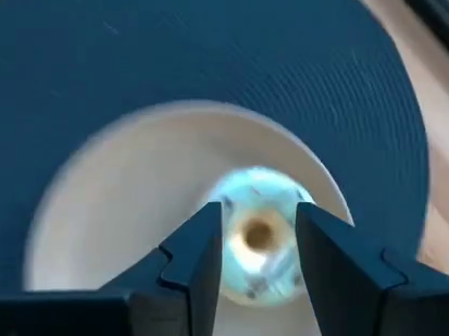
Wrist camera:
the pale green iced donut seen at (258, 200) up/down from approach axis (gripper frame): down: 4.3 centimeters
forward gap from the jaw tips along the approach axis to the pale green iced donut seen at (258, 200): 9.2 centimeters
